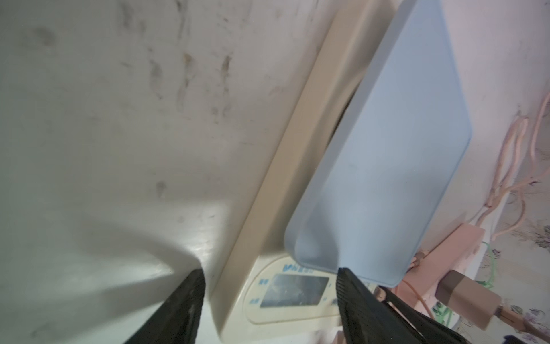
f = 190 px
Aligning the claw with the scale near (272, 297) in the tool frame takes 0.0 cm right and 1.1 cm down.
